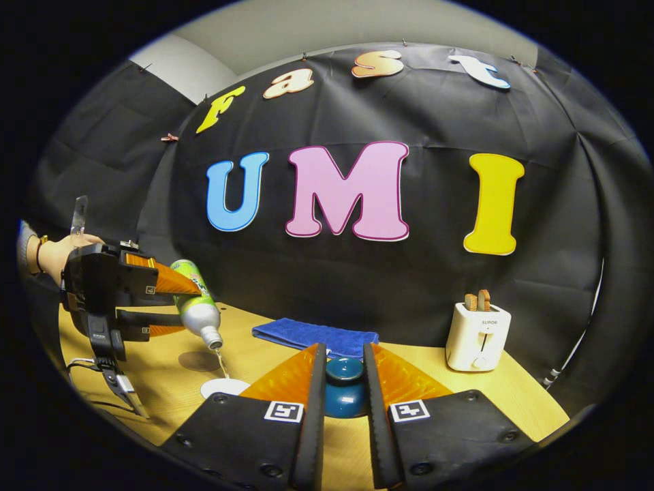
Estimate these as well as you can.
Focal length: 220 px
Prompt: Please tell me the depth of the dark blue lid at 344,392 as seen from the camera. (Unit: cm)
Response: Approximately 9.0 cm.

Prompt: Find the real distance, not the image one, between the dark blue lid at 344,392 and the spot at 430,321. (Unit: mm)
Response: Approximately 567 mm.

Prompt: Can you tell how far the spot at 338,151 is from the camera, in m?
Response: Approximately 0.632 m.

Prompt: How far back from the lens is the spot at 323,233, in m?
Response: Approximately 0.668 m.

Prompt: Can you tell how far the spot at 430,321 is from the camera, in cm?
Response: Approximately 54.9 cm.

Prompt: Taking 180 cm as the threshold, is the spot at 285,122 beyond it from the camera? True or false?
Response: False.

